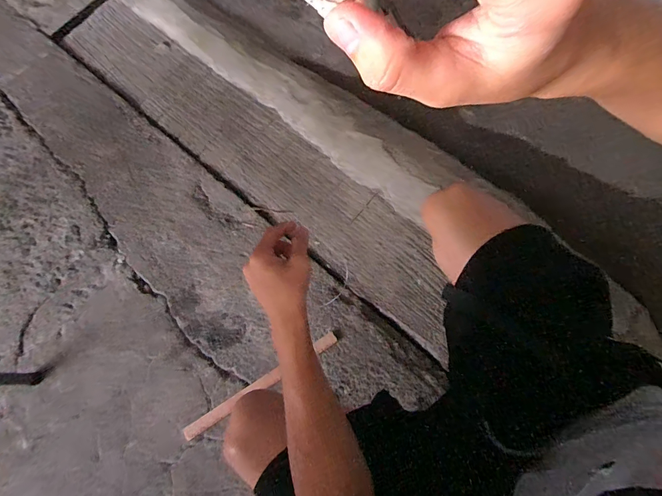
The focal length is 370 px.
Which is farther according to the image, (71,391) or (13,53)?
(13,53)

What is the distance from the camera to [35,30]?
1.23 meters

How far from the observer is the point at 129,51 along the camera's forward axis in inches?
46.11

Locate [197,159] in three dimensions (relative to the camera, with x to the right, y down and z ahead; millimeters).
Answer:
(-364, -243, 1009)

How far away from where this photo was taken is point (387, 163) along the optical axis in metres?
0.87

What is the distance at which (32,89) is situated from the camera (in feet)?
3.74

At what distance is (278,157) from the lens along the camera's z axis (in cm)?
99.2

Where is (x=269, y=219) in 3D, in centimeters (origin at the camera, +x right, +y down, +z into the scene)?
(-15.3, -7.0, 92.6)

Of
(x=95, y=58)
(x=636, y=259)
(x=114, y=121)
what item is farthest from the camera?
(x=95, y=58)

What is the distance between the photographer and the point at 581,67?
0.17 metres

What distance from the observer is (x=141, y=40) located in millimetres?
1175

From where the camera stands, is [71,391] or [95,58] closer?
[71,391]

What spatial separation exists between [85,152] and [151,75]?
0.31m

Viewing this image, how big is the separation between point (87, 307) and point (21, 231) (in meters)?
0.32

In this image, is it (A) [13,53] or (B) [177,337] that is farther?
(A) [13,53]

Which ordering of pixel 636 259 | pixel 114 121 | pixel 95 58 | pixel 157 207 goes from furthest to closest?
pixel 95 58 → pixel 114 121 → pixel 157 207 → pixel 636 259

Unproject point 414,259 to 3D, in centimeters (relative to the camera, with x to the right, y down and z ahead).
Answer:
(18.9, 2.6, 85.0)

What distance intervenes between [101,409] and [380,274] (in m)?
0.65

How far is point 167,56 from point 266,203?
2.044 feet

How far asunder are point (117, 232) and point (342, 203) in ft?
1.89

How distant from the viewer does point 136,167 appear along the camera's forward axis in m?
1.00

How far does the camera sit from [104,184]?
0.98m

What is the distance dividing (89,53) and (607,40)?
1.46 m
